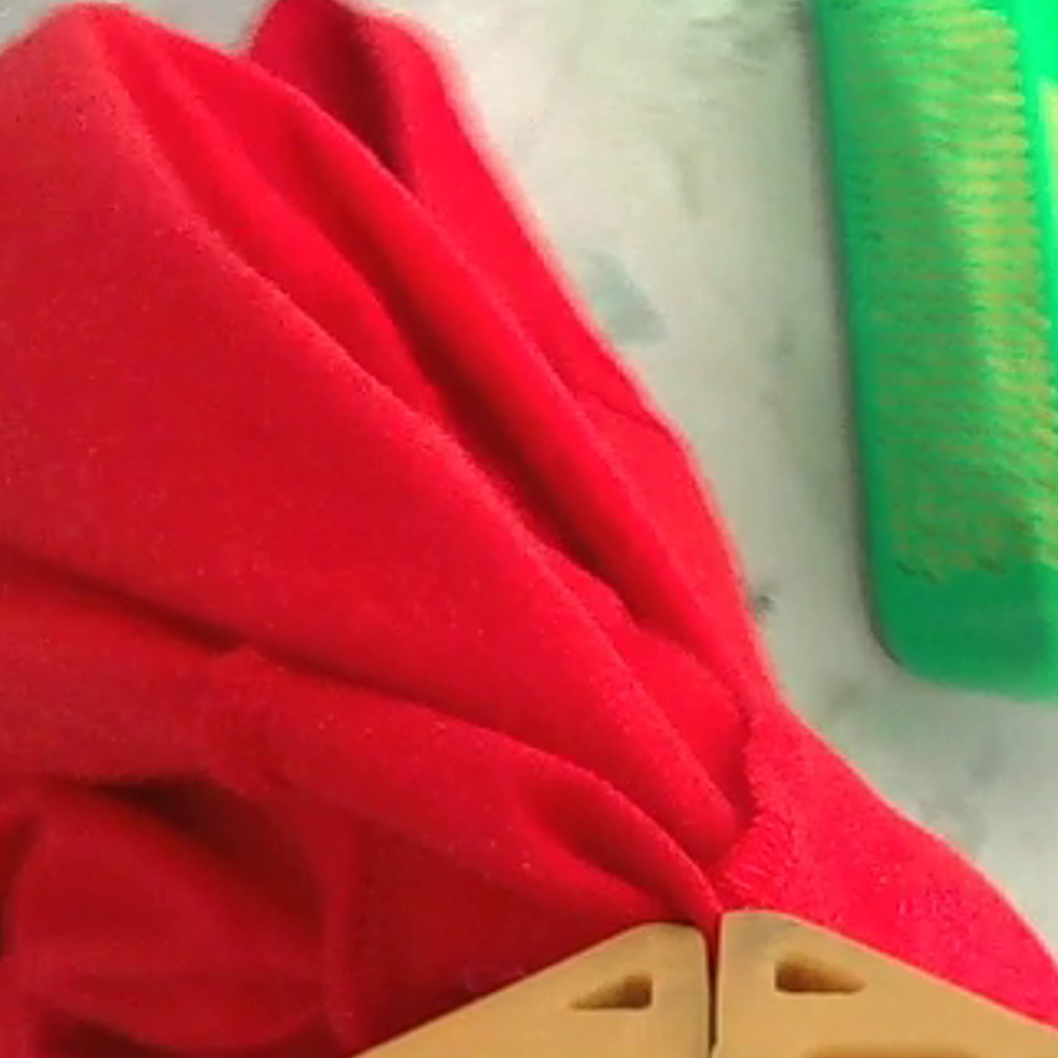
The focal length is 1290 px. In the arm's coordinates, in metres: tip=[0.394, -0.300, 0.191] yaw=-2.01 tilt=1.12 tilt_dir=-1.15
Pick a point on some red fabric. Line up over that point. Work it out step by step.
Red fabric: pixel (252, 667)
Going straight down, the gripper lands at: (487, 966)
Offset right in the picture ≈ -0.016 m
Offset up in the picture ≈ 0.025 m
Picture right, in the arm's axes = (cos(yaw), sin(yaw)) = (cos(-2.01), sin(-2.01)) = (-0.425, -0.905)
Picture up, in the arm's axes = (-sin(yaw), cos(yaw)) = (0.905, -0.425)
Move = offset right · picture right + offset up · picture up = -0.016 · (-0.425, -0.905) + 0.025 · (0.905, -0.425) = (0.029, 0.004) m
Target = tip + move = (0.394, -0.300) + (0.029, 0.004) = (0.423, -0.296) m
Length of the move = √(0.029² + 0.004²) = 0.029 m
Lined up to begin with (within 0.02 m)? 0.029 ≥ 0.02, so no
